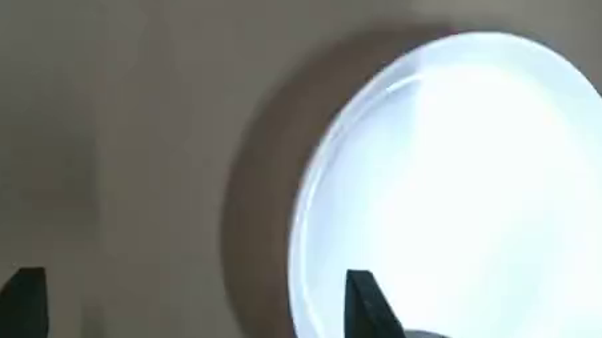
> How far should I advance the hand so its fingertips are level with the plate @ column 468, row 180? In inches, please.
3.4 inches
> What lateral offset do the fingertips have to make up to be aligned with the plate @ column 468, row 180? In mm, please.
Right 119 millimetres
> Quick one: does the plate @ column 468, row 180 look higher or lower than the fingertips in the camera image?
Higher
